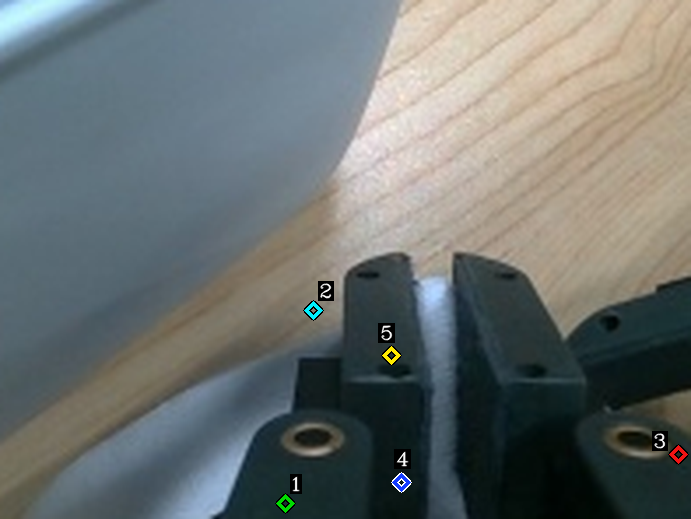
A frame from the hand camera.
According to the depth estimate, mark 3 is 6.9 cm from the camera.
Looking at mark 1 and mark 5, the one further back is mark 5.
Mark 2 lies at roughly 20.2 cm from the camera.
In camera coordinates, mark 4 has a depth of 8.2 cm.
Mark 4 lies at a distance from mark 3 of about 2.8 cm.
